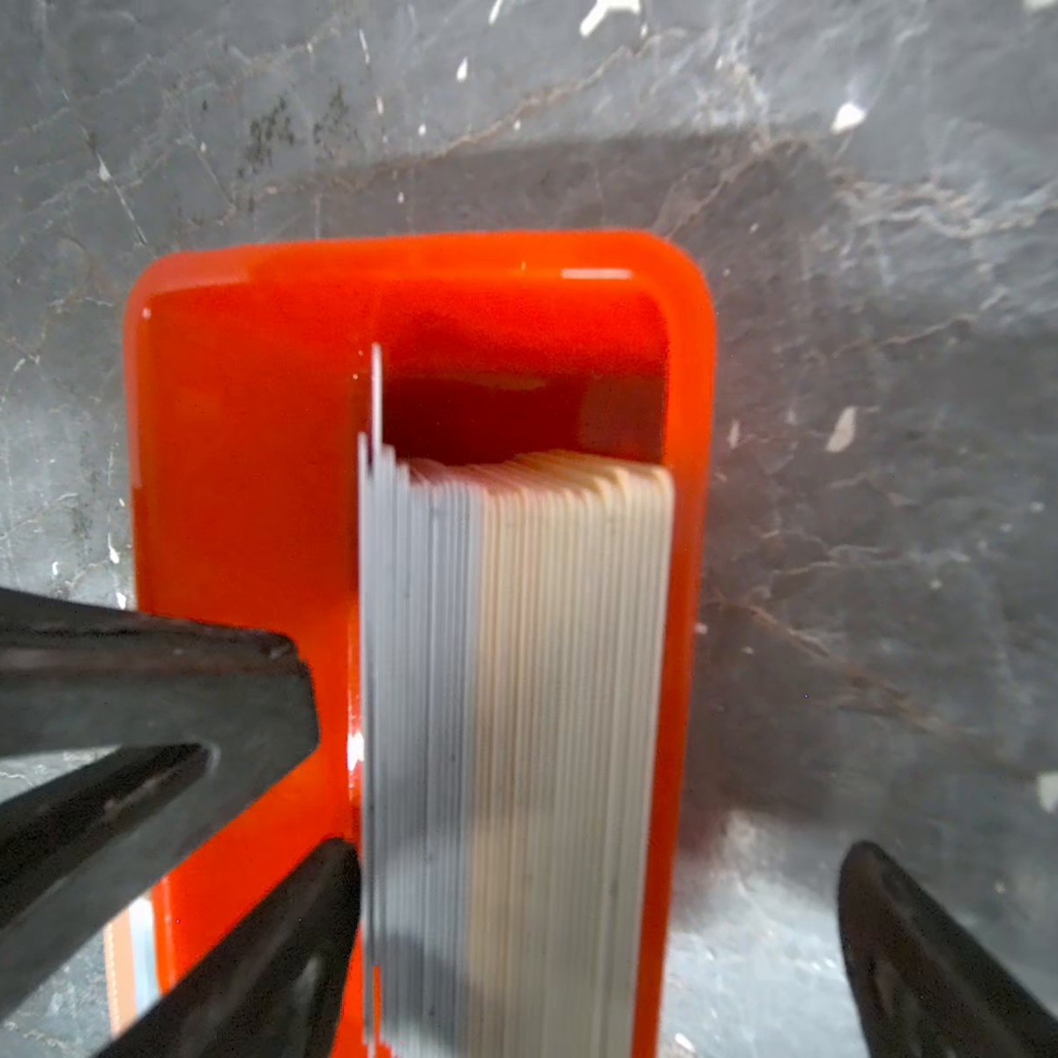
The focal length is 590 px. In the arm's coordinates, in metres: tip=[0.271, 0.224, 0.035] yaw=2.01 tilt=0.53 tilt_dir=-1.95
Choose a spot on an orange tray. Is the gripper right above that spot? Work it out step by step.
Orange tray: at (237, 490)
Spot straight below the gripper: (598, 869)
Error right in the image: about -0.068 m
Error up in the image: about 0.056 m
Image right, in the arm's axes = (cos(yaw), sin(yaw)) = (cos(2.01), sin(2.01)) = (-0.425, 0.905)
Image up, in the arm's axes = (-sin(yaw), cos(yaw)) = (-0.905, -0.425)
Move = error right * image right + error up * image up = -0.068 * (-0.425, 0.905) + 0.056 * (-0.905, -0.425) = (-0.022, -0.085) m
New position = tip + move = (0.271, 0.224) + (-0.022, -0.085) = (0.249, 0.139) m
Length of the move = sqrt((-0.022)^2 + (-0.085)^2) = 0.088 m
Lined up (within 0.02 m)? 0.088 >= 0.02, so no
